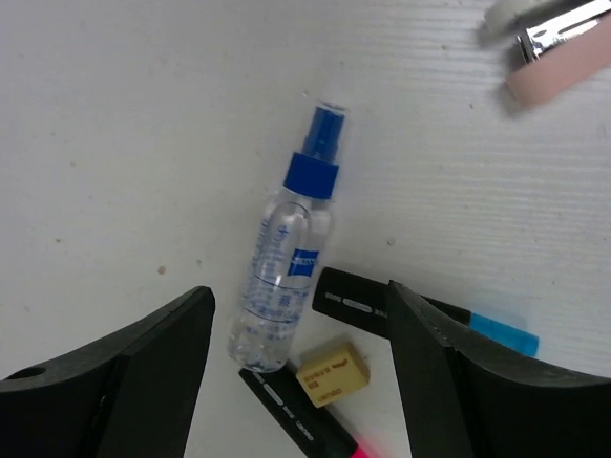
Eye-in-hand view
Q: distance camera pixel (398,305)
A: 0.126 meters
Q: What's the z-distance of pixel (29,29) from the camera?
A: 0.227 meters
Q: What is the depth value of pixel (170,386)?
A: 0.104 meters
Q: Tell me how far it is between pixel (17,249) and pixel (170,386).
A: 0.213 meters
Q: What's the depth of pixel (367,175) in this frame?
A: 0.198 meters
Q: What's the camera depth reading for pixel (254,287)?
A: 0.193 meters
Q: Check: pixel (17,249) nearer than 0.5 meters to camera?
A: yep
